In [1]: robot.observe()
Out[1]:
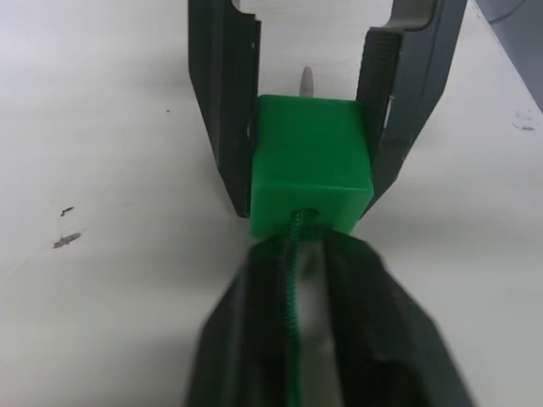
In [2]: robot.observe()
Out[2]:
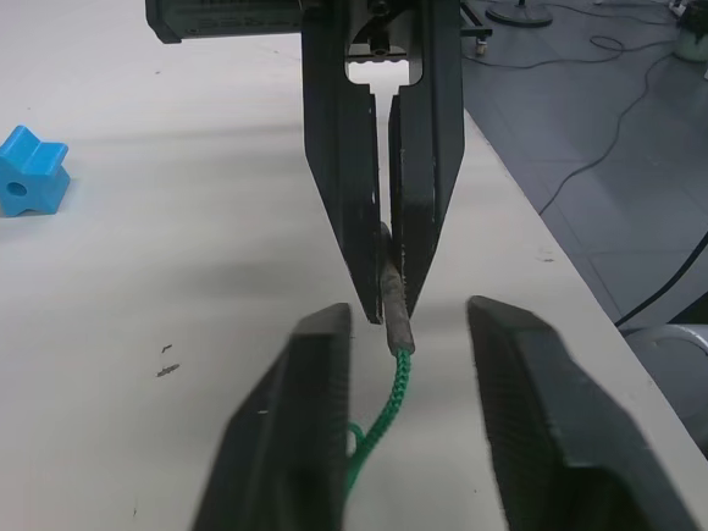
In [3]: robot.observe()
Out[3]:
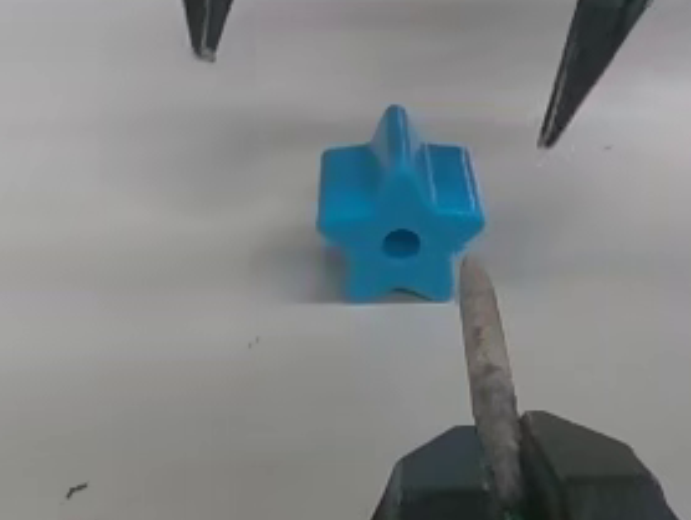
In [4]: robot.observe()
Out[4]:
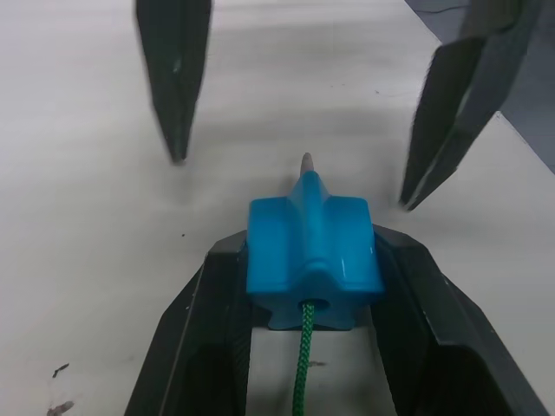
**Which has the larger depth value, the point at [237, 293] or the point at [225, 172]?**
My answer is the point at [225, 172].

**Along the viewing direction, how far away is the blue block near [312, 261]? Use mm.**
I'd estimate 68 millimetres.

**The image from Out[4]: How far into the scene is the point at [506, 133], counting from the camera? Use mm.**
About 142 millimetres from the camera.

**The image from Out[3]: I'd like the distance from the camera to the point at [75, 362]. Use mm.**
Roughly 196 millimetres from the viewpoint.

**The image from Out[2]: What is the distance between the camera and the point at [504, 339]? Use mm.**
Roughly 76 millimetres.

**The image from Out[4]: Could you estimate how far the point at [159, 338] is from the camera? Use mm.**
Depth: 62 millimetres.

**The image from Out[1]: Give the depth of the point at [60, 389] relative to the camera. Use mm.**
Depth: 85 millimetres.

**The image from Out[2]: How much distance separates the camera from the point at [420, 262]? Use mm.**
That's 103 millimetres.

